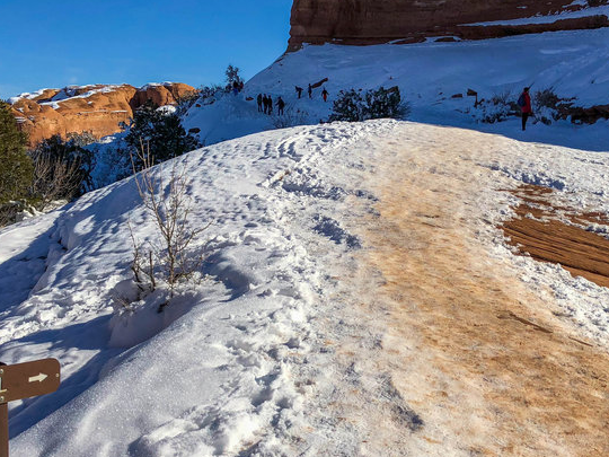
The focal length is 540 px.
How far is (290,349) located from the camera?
12.2 ft

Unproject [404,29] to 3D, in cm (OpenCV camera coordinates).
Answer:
(684, -1358, 3604)

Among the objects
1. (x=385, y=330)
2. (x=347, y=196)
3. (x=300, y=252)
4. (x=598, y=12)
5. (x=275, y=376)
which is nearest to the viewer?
(x=275, y=376)

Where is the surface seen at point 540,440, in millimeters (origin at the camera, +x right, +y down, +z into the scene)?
(1222, 1093, 2769)

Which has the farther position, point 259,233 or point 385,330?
point 259,233

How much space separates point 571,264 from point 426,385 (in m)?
3.49

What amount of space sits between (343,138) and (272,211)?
16.5 feet

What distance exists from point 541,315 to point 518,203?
3.99m

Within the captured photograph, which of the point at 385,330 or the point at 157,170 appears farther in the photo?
the point at 157,170

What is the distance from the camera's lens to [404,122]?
14.7m

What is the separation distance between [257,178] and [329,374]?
624 cm

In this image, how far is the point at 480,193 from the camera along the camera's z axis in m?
8.45

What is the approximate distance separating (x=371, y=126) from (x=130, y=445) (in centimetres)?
1142

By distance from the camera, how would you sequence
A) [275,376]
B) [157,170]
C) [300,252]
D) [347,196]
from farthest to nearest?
1. [157,170]
2. [347,196]
3. [300,252]
4. [275,376]

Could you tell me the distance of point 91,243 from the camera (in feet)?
26.7

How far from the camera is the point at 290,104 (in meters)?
30.3

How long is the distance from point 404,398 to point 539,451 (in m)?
0.75

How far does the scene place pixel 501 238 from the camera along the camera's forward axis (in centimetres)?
653

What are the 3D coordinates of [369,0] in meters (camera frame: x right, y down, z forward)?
(4.55, -15.95, 36.92)

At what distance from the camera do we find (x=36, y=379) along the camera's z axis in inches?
101

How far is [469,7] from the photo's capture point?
33.5m

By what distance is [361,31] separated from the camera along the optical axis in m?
37.3
